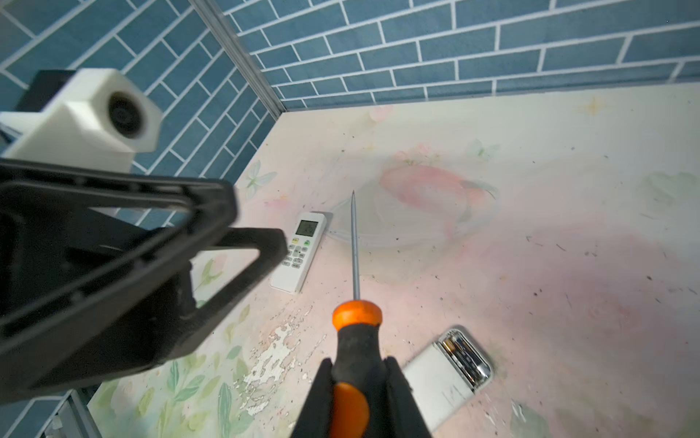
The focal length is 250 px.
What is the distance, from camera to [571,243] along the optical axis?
0.275 meters

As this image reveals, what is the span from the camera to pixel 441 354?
25.9 centimetres

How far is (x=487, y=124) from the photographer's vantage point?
1.308ft

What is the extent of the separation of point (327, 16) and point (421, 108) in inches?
9.35

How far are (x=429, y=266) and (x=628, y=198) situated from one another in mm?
228

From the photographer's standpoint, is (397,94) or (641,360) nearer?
(641,360)

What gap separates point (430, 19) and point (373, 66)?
0.137 metres

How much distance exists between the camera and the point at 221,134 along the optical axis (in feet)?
2.011

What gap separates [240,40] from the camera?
58.9 cm

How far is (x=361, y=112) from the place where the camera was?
54.4 cm

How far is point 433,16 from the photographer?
1.293ft

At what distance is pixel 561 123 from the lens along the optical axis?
0.350 meters

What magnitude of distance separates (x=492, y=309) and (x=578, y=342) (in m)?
0.074

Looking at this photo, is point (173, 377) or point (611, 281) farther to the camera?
point (173, 377)

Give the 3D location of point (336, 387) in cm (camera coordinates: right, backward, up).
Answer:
(-0.5, -6.9, -4.1)

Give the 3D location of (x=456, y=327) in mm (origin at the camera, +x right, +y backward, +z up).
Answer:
(113, -279, -103)

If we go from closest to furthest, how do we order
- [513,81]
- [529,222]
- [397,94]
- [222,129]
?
[529,222] < [513,81] < [397,94] < [222,129]

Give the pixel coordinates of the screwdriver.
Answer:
(356,317)
